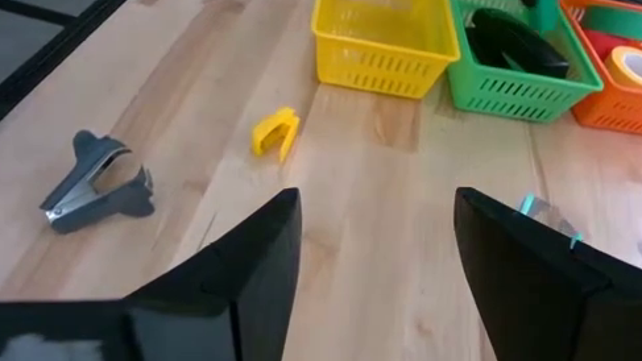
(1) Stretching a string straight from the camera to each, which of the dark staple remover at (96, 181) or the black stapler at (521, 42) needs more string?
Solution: The black stapler
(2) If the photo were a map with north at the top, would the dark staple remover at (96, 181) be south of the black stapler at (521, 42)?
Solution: Yes
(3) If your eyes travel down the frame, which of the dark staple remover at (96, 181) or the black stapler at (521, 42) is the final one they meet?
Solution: The dark staple remover
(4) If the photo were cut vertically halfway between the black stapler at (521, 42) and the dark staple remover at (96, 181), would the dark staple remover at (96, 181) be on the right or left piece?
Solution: Left
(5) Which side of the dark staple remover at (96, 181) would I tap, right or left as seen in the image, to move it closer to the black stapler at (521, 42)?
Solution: Left
